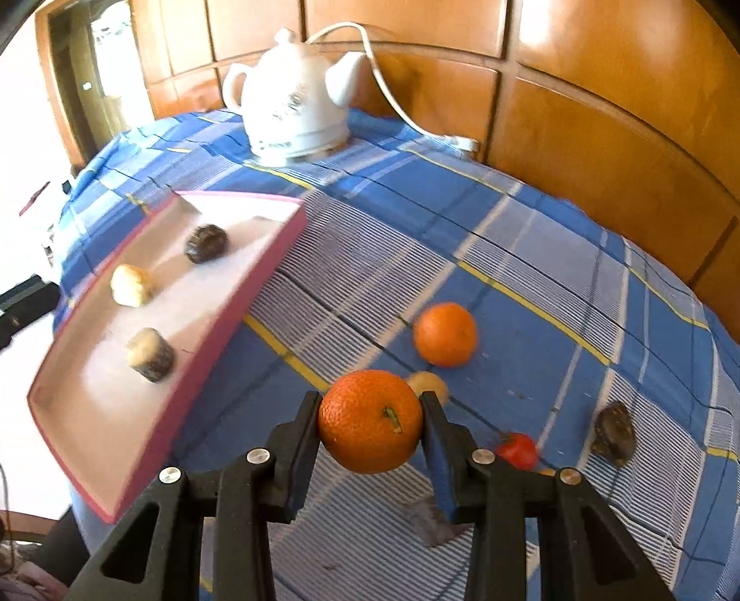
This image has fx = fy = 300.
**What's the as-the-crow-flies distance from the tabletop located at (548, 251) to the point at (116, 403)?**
Around 16.4 inches.

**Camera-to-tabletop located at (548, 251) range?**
About 10.6 inches.

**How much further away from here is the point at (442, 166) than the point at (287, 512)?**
That's about 12.0 inches.

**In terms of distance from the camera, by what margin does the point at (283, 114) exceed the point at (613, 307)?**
Looks like 3.5 inches.

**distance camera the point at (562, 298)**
9.1 inches.

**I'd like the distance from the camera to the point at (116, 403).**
I'd say 6.4 inches.

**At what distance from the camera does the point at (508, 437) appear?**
That's 6.4 inches.

